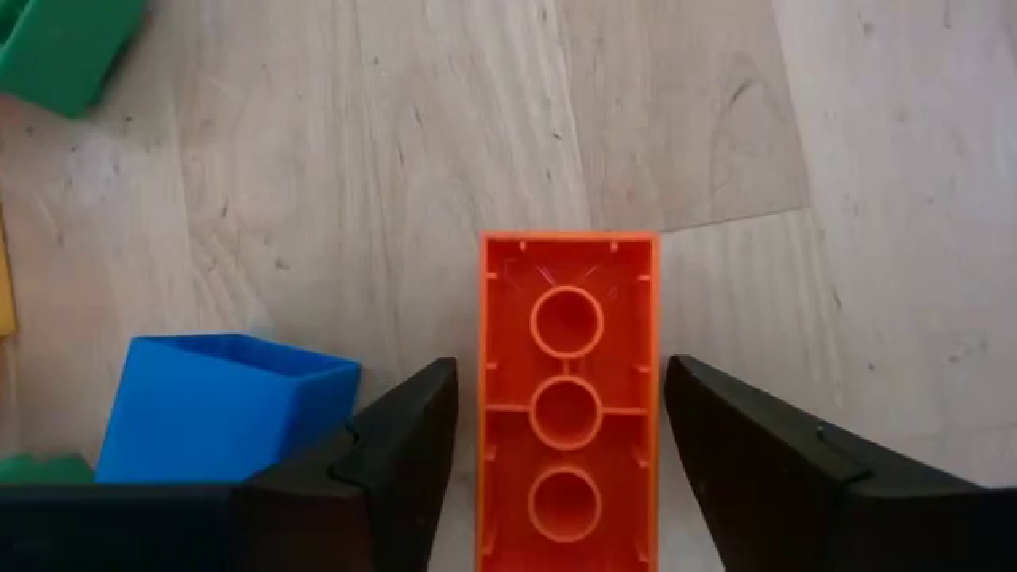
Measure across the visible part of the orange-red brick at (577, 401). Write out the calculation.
True size ≈ 3.3 cm
Edges: (479, 401), (658, 401)
Size in the image = 658 - 479 = 179 px
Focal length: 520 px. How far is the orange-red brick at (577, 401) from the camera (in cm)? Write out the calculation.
Depth = focal length * true size / size in the image = 520 * 3.3 / 179 = 9.6 cm
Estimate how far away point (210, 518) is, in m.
0.04
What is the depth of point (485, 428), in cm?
9.6
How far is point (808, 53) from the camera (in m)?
0.12
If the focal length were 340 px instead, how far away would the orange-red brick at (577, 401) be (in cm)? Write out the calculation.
Depth = focal length * true size / size in the image = 340 * 3.3 / 179 = 6.3 cm
